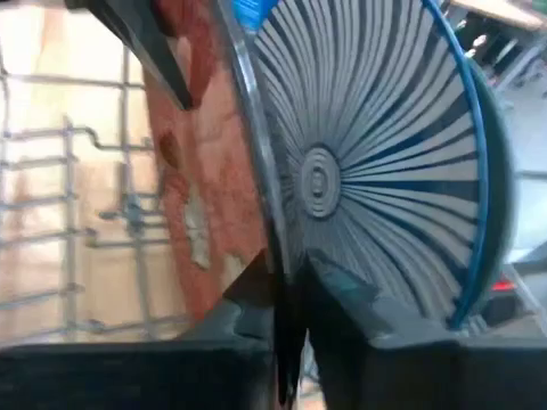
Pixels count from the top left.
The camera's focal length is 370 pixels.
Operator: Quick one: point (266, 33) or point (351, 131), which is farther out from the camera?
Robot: Point (266, 33).
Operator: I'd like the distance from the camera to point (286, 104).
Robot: 0.229 m.
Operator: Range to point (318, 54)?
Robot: 0.197 m.
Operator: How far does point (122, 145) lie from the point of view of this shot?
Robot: 0.346 m.
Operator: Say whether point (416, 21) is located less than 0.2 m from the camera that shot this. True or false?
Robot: True.
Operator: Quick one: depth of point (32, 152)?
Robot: 0.309 m.
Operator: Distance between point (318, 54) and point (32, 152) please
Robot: 0.256 m.
